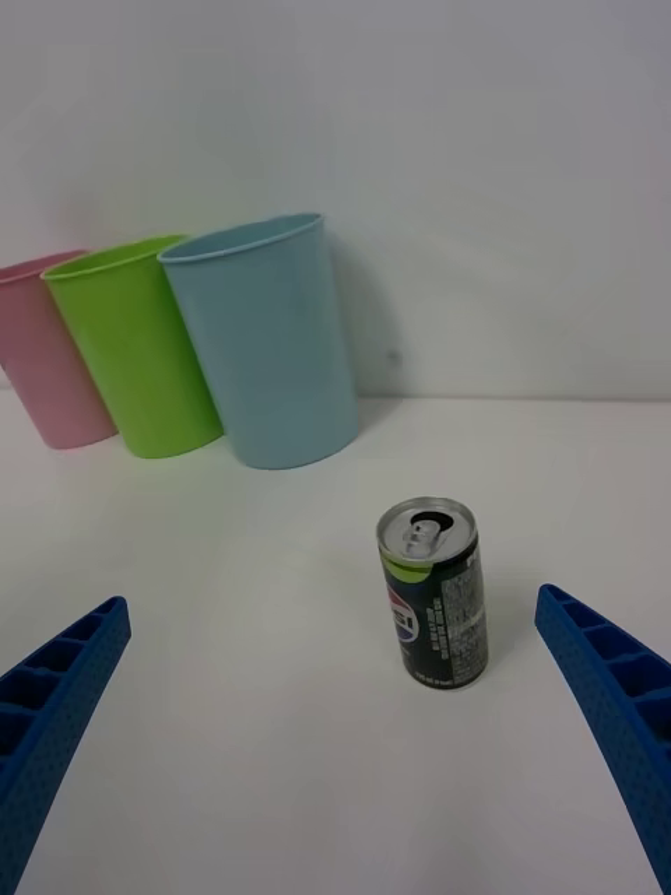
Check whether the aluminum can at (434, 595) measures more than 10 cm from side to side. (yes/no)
no

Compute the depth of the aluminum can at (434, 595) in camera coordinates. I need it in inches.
10.8 in

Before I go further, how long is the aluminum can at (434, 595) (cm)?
11.0 cm

